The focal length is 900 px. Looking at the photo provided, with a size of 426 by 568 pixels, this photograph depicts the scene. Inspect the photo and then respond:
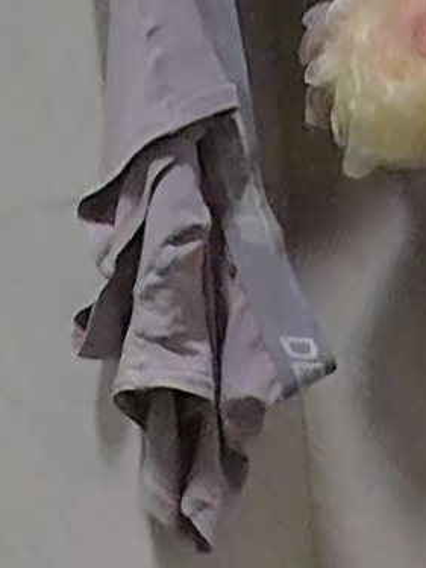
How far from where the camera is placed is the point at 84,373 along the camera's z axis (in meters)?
0.589

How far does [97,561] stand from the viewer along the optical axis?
613 mm

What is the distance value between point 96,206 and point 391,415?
0.338 m

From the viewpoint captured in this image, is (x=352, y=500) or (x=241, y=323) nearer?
(x=241, y=323)

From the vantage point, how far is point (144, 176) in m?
0.503

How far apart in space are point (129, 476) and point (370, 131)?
261 mm

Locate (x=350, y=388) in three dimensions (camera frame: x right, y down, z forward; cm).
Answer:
(11.3, 8.6, 74.2)

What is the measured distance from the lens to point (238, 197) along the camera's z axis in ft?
1.752

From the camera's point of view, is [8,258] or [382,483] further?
[382,483]

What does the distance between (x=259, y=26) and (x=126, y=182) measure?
13.36 inches

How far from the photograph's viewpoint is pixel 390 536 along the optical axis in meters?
0.737

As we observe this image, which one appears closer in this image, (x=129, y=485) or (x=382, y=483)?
(x=129, y=485)

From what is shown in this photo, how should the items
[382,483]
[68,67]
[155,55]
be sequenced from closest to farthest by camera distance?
[155,55] → [68,67] → [382,483]

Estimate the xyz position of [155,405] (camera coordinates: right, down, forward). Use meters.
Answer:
(-0.034, 0.072, 0.533)

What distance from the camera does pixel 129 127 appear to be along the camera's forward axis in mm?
526

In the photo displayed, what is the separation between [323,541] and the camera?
749 millimetres

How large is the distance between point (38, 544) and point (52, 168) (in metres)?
0.274

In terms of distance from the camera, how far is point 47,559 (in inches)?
25.39

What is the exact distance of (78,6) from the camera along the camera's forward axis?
56.3 centimetres

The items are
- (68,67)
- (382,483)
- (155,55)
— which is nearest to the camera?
(155,55)

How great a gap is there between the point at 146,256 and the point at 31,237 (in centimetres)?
12.8

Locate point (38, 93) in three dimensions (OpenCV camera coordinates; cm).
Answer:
(-11.2, -12.2, 58.6)

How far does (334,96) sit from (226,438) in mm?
212
